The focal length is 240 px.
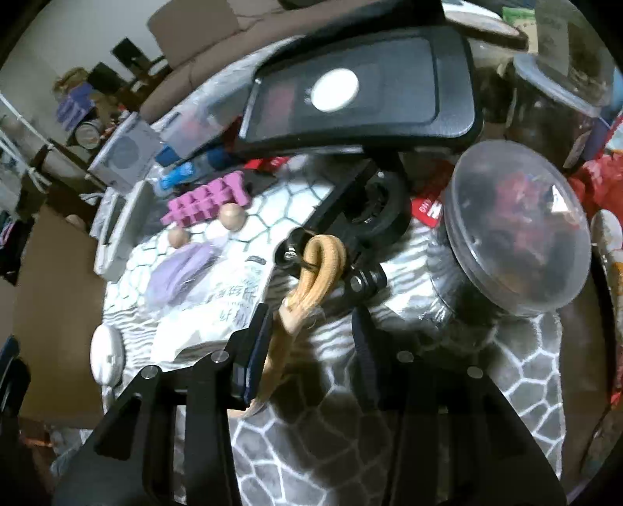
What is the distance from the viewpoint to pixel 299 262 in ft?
0.407

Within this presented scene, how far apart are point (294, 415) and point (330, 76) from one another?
0.234 metres

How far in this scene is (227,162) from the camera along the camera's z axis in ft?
0.809

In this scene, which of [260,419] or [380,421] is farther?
[260,419]

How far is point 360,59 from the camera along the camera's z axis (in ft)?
0.412

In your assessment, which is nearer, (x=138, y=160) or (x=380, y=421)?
(x=380, y=421)

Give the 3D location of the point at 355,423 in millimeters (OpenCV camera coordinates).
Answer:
(28, 102, 114)

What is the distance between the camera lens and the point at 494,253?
74 mm

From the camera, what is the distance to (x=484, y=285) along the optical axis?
0.075 m

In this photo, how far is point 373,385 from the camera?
0.067m

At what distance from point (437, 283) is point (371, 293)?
0.159ft

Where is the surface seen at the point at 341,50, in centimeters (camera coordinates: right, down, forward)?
(2.5, -15.1, 13.3)

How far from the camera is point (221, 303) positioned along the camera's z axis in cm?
14.7

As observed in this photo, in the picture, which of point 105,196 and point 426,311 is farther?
point 105,196

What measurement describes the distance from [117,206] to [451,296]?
17.80 inches

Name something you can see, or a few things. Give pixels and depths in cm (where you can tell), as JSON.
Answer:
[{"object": "clear-lidded jar", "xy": [514, 226]}, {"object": "tan strap", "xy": [323, 265], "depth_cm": 11.2}, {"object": "black mount", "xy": [370, 212], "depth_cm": 13.2}]

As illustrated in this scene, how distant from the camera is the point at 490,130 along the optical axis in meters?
0.164

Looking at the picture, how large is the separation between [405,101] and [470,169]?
5.7 centimetres
